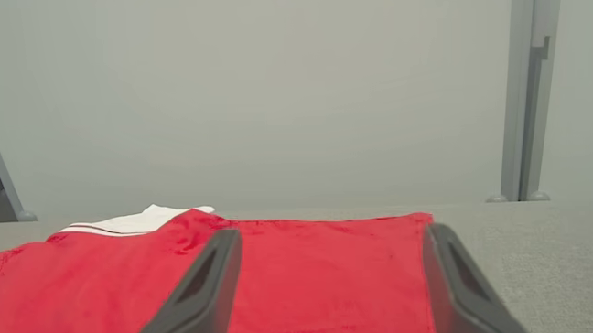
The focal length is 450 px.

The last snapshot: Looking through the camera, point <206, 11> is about 74.7 cm away.
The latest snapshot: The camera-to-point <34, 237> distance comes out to 53.4 cm.
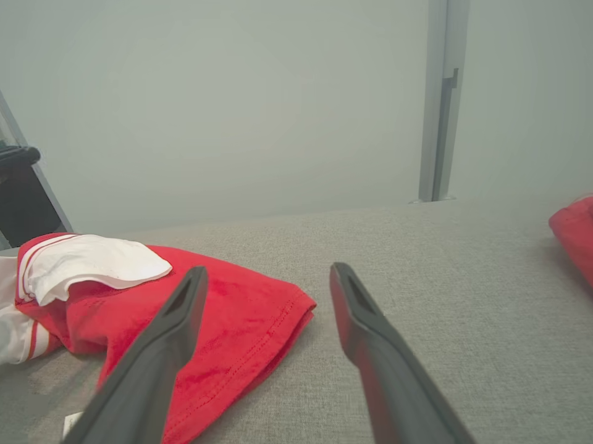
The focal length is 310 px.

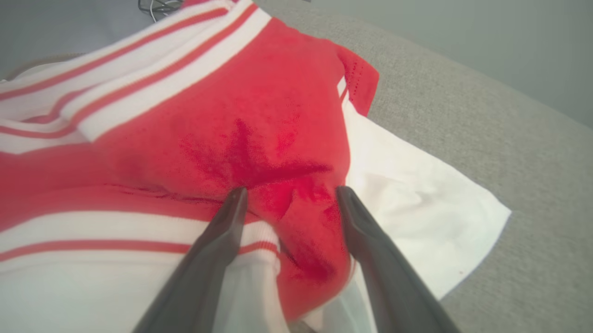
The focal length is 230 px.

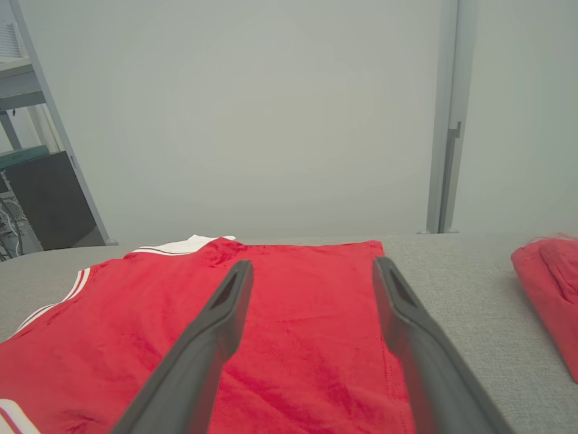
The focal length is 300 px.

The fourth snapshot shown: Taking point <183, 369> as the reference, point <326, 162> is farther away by 67.0 cm.
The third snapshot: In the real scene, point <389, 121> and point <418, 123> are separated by 2.0 cm, point to point.
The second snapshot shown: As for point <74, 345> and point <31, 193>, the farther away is point <31, 193>.
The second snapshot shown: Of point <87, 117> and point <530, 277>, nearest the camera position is point <530, 277>.
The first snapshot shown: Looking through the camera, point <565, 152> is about 70.9 cm away.
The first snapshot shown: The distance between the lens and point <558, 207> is 45.0 cm.
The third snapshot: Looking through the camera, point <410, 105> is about 15.1 cm away.
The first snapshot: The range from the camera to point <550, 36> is 65.6 cm.
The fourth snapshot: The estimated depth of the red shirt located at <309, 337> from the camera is 26.4 cm.
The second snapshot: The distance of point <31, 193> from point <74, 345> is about 176.9 cm.
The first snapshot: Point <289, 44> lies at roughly 73.8 cm from the camera.
